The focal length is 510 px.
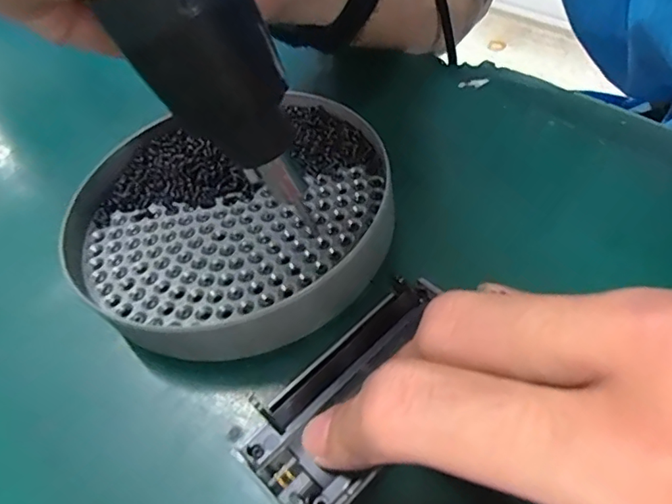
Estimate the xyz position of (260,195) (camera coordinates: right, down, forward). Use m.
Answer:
(-0.028, -0.021, 0.199)

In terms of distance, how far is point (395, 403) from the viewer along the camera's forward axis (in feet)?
0.292

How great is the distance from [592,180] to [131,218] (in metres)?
0.176

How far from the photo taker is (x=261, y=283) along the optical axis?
0.172 m

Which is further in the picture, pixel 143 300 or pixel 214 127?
pixel 214 127

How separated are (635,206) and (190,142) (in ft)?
0.574

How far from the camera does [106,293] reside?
183 millimetres

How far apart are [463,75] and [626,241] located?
0.390 feet

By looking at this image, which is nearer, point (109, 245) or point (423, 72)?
point (109, 245)

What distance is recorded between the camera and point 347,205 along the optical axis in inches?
7.36

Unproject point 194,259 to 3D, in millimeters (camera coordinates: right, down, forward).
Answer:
(-48, 3, 185)

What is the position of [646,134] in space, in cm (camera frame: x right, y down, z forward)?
(12.5, -4.8, 19.4)

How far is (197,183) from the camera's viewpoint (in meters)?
0.207

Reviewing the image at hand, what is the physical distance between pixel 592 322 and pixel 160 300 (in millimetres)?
136

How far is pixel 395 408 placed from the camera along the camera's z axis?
3.48 inches

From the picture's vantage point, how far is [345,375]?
147 mm

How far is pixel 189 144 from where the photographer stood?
21.7 cm

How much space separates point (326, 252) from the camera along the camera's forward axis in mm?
175

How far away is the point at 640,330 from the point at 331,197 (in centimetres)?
12.8

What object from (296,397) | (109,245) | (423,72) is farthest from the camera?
(423,72)

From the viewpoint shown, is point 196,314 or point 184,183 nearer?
point 196,314

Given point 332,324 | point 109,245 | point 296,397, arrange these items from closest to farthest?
point 296,397, point 332,324, point 109,245
